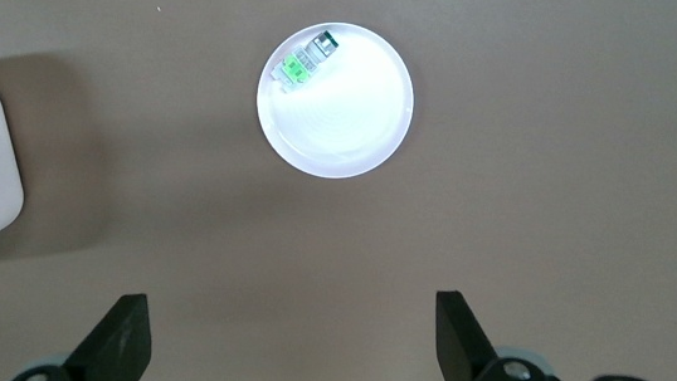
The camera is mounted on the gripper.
Q: In the gripper's frame of reference, is the plate near (342, 123) up or down from the jaws' axis, and how much, in cm? Number only. Positive means up.
A: 1.1
Q: Depth estimate for the plate near (342, 123), please. I need it in cm. Number only.
A: 59.4
Q: How far do I need to slide sideways to line up with the plate near (342, 123), in cm? Number only. Count right as positive.
A: 3.7
